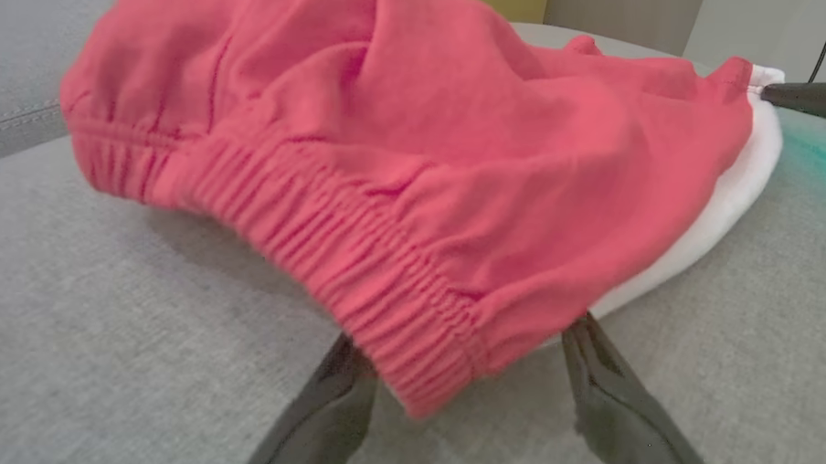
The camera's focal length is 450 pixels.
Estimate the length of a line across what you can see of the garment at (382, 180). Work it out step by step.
Actual size: about 18.6 cm
Edge pixels: (61, 89), (686, 268)
Apparent size = sqrt((686 - 61)^2 + (268 - 89)^2) = 650 px
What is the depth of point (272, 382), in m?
0.106
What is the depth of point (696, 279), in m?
0.159
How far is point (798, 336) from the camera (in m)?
0.146
